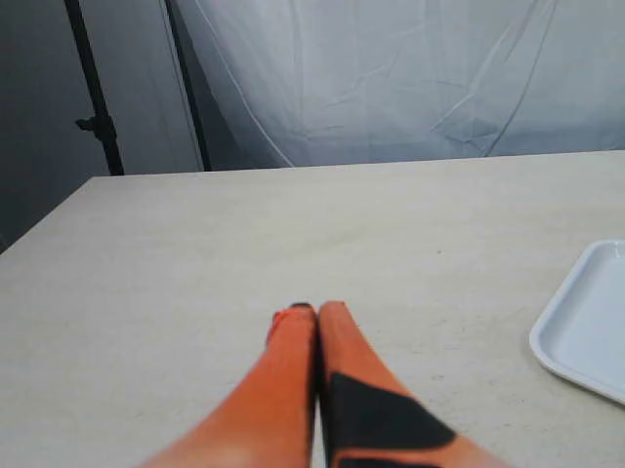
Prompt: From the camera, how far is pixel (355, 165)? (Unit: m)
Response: 0.733m

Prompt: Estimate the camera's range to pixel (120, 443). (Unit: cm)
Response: 33.3cm

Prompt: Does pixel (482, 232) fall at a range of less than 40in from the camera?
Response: Yep

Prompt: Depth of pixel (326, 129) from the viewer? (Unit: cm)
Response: 80.5cm

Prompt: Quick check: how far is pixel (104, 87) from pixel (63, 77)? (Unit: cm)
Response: 12.5cm

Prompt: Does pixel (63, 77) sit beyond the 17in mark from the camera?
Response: Yep

